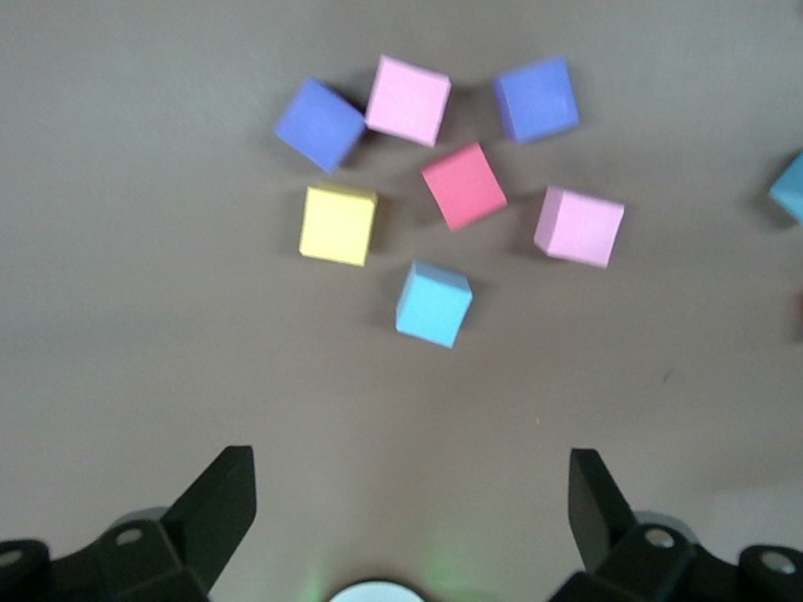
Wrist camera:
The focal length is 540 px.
Q1. Would a leftward swipe starting at the blue cube at [533, 92], as seen by the camera, head toward the pink block at [408, 95]?
A1. Yes

Q2. Coming at the blue cube at [533, 92] from the side nearest the gripper: is that from the left or right in the image?
A2. Left

Q3. If pixels are streamed from the bottom row upward, does the light-blue block at [435, 295] arrive after the pink block at [408, 95]?
A3. No

